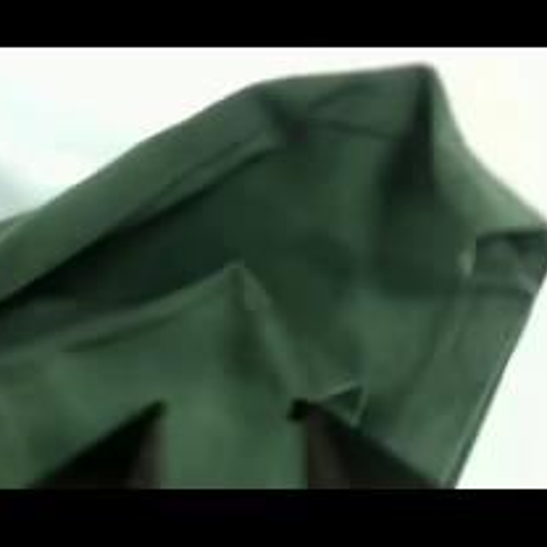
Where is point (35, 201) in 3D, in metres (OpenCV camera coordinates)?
(-0.080, -0.025, 0.200)

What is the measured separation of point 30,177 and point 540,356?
0.171 meters

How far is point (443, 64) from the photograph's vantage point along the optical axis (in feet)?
0.561

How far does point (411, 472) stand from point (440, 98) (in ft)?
0.329

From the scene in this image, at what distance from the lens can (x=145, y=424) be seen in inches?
6.60

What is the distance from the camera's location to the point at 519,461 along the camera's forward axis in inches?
7.70

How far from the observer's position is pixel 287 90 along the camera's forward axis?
17.6cm

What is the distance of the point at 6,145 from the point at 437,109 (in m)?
0.136

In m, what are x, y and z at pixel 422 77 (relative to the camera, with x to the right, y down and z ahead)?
(0.040, -0.054, 0.172)

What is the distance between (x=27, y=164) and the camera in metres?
0.197

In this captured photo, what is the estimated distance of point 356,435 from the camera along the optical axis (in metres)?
0.167

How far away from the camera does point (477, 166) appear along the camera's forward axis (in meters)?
0.178

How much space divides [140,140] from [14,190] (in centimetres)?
4.9

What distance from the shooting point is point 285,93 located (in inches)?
6.95

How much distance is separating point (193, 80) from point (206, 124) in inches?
0.54

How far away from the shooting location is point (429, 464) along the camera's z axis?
0.662 ft

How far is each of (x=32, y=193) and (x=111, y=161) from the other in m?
0.033

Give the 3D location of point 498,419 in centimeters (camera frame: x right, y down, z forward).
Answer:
(7.0, 4.6, 19.4)
